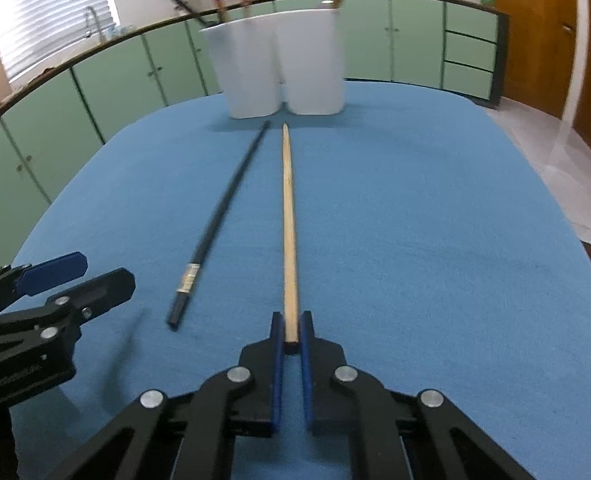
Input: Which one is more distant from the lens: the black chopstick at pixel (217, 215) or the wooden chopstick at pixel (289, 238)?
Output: The black chopstick
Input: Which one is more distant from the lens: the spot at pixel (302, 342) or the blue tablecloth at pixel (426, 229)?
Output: The blue tablecloth at pixel (426, 229)
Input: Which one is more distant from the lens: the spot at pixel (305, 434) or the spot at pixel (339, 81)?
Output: The spot at pixel (339, 81)
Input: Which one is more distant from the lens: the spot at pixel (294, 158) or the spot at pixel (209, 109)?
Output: The spot at pixel (209, 109)
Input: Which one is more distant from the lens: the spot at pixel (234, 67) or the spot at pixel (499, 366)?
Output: The spot at pixel (234, 67)
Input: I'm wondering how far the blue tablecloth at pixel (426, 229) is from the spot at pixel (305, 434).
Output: 133 millimetres
